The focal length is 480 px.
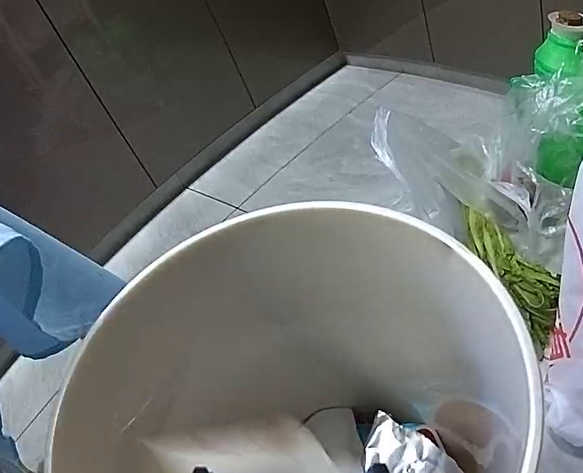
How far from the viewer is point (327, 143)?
1118 mm

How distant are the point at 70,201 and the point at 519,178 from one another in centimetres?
85.4

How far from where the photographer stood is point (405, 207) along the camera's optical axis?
35.17 inches

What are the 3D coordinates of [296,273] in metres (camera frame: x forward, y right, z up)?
(0.244, 0.003, -0.019)

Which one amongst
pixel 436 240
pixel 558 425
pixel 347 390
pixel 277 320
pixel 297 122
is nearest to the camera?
pixel 436 240

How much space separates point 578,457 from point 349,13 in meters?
1.186

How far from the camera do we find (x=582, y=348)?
0.495 metres

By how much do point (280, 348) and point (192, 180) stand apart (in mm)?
952

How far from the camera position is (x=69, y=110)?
2.938 ft

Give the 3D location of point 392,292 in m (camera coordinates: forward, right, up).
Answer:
(0.228, 0.049, -0.026)

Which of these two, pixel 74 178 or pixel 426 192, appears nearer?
pixel 426 192

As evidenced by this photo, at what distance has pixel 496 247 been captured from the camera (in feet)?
2.328

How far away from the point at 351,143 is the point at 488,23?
0.440 metres

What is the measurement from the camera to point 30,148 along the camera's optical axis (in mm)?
858

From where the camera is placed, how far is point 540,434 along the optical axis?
118mm

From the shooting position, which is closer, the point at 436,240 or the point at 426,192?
the point at 436,240

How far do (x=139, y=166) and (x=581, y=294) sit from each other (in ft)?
2.995

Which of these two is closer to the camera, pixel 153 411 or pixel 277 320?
pixel 153 411

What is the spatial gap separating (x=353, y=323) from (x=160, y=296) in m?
0.105

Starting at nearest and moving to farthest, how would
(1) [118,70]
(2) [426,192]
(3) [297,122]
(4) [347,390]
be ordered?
(4) [347,390], (2) [426,192], (1) [118,70], (3) [297,122]

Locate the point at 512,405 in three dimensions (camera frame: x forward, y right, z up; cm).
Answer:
(15.2, 8.0, -5.7)

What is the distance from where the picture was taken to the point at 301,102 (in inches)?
51.34

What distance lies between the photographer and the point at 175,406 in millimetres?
251
